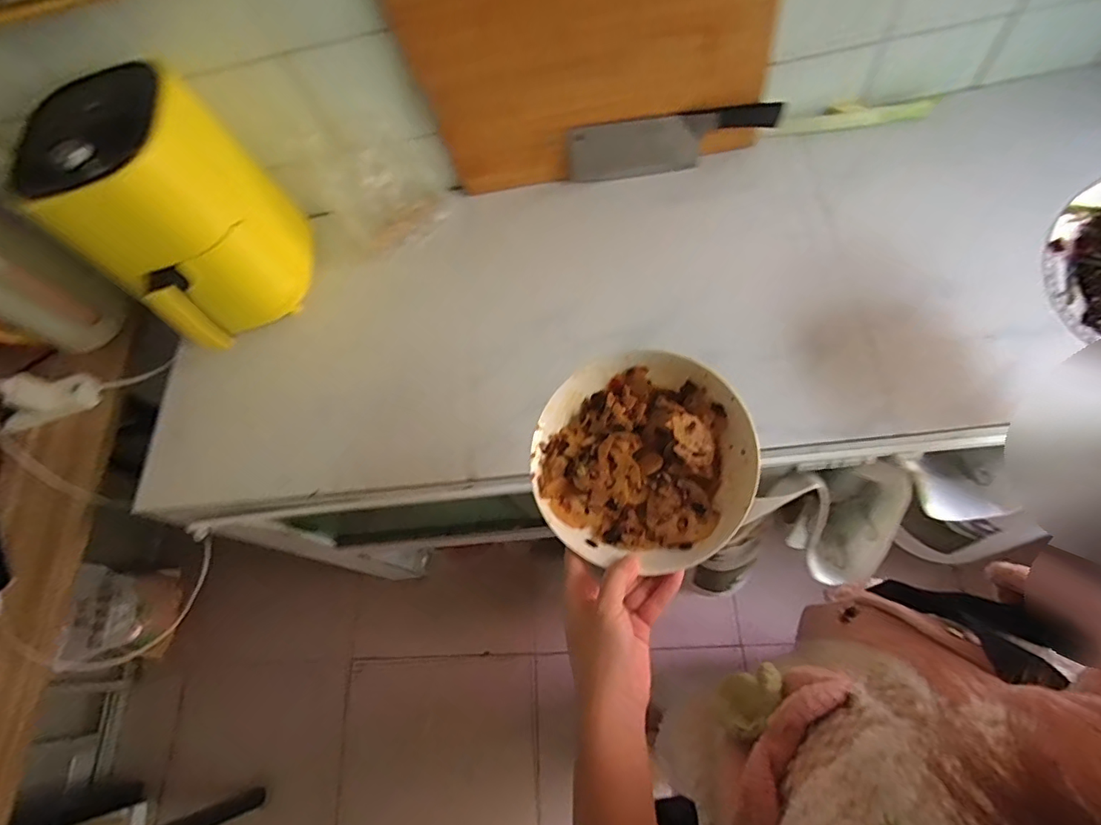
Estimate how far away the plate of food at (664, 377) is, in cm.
45.6
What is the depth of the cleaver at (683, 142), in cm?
77.6
